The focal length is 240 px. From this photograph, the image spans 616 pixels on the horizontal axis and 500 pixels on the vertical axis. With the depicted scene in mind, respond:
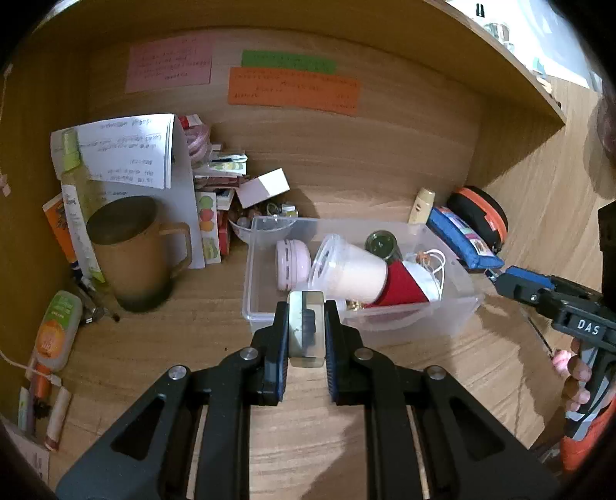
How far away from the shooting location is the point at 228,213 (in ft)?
1.066

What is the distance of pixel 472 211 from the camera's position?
38.5 cm

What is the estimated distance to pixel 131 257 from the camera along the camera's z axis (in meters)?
0.190

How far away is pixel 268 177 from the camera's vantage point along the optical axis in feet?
1.036

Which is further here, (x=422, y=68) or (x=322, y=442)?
(x=422, y=68)

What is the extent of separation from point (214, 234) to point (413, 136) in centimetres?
39.3

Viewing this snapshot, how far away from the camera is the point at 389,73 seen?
308 mm

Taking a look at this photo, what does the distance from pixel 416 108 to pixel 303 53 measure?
0.230 meters

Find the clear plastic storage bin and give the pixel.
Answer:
(454, 308)

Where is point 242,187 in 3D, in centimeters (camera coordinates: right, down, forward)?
(-9.1, -8.5, 31.4)

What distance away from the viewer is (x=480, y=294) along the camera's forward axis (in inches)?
8.57

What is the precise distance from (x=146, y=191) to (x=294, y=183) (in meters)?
0.246

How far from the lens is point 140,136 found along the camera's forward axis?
158 mm

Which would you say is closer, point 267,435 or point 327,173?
point 267,435

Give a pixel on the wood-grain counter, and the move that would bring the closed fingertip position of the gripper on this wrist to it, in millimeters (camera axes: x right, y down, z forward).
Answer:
[185, 339], offset (-133, 64, 89)

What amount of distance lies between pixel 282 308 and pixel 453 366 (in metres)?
0.247

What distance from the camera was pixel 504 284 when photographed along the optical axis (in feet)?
0.480

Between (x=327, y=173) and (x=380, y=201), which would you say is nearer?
(x=327, y=173)

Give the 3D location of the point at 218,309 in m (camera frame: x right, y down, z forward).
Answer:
(-0.106, 0.073, 0.262)

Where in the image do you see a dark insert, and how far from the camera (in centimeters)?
[306,327], 10.4 centimeters
